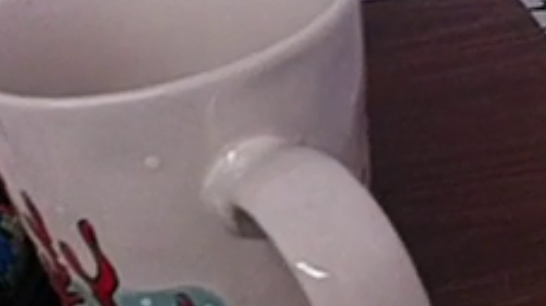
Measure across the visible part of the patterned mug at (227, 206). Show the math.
True size ~ 7.5 cm
Edges: (55, 281), (367, 147)
Size in the image = sqrt((367 - 55)**2 + (281 - 147)**2) = 340 px
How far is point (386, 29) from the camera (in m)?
0.47
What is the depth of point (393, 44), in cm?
45.5
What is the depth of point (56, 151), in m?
0.14
